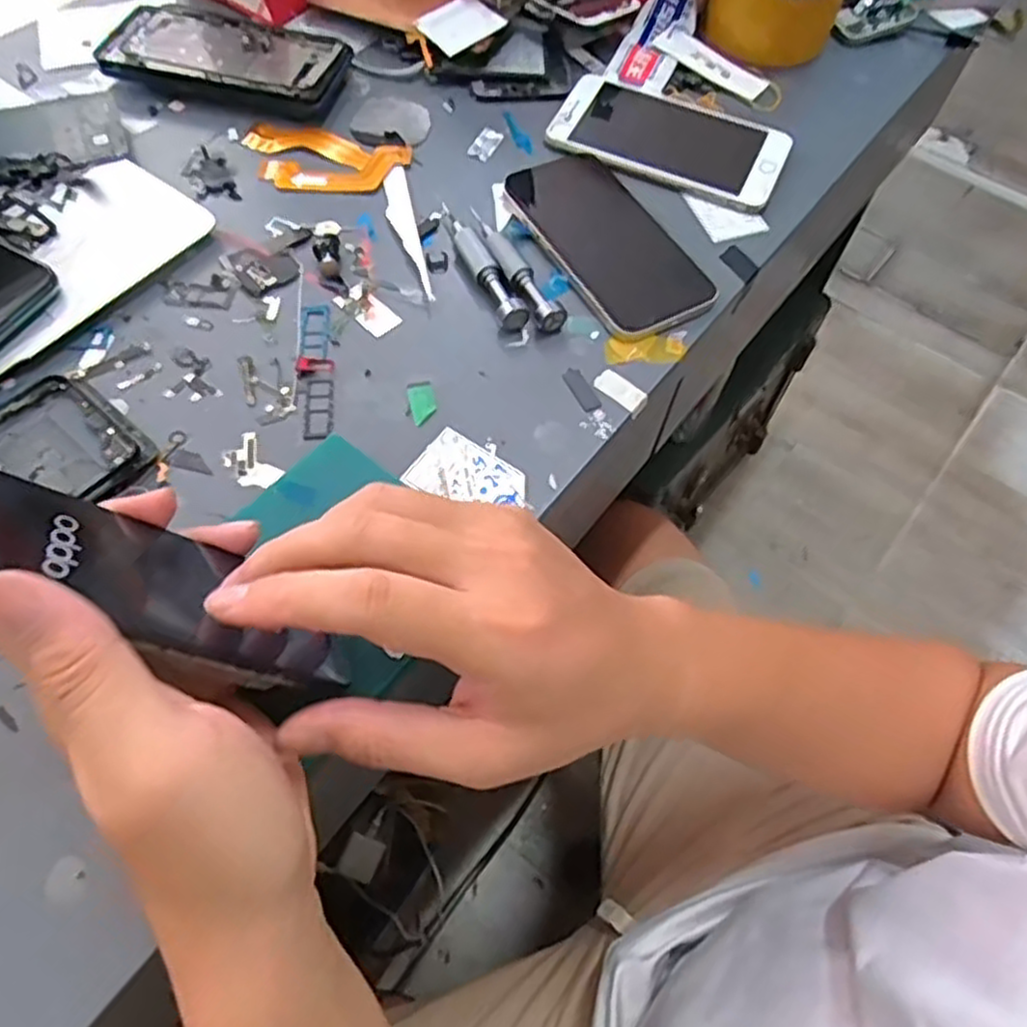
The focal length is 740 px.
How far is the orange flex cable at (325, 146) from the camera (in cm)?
48.2
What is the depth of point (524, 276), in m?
0.428
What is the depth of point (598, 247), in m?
0.447
